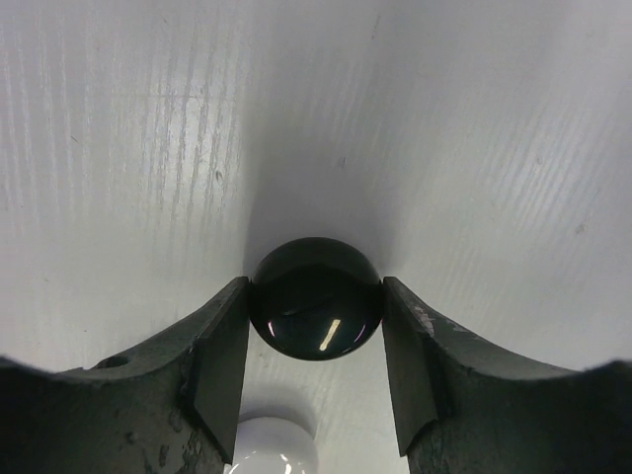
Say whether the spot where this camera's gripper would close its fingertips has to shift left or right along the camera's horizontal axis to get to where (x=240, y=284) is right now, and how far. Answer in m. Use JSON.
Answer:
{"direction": "left", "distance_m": 0.027}

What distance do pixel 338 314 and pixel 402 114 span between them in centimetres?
7.1

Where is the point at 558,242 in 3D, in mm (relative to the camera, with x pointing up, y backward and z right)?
(-2, -152, 94)

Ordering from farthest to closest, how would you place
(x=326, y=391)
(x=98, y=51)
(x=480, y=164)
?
(x=326, y=391) → (x=480, y=164) → (x=98, y=51)

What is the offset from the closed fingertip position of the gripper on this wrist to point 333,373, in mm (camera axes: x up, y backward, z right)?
(-43, -25, 7)

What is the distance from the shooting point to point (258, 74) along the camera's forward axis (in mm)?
122

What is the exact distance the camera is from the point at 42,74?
119 millimetres

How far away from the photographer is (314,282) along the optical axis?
131 millimetres

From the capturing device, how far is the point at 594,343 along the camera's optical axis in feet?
0.572

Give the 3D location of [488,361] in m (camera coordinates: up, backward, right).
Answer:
(-0.024, -0.073, 0.032)

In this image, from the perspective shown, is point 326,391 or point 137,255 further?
point 326,391

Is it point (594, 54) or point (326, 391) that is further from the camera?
point (326, 391)

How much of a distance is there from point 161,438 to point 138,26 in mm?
114

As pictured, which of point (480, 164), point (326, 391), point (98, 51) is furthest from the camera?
point (326, 391)

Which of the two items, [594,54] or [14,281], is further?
[14,281]

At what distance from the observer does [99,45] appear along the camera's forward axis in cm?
11.7

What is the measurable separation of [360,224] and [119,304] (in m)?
0.102

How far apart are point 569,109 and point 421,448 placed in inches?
4.71

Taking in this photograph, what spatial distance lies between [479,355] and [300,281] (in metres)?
0.067

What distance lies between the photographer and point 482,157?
137 millimetres

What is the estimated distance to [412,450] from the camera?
0.333ft

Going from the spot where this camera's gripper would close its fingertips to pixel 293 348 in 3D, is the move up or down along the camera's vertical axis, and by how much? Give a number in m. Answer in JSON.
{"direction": "down", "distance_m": 0.021}

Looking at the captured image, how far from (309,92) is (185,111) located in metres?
0.041

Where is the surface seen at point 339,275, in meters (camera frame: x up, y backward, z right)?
(-0.013, -0.132, 0.006)

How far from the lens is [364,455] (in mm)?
198

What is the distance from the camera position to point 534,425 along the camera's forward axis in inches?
1.96

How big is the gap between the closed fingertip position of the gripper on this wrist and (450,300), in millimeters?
58
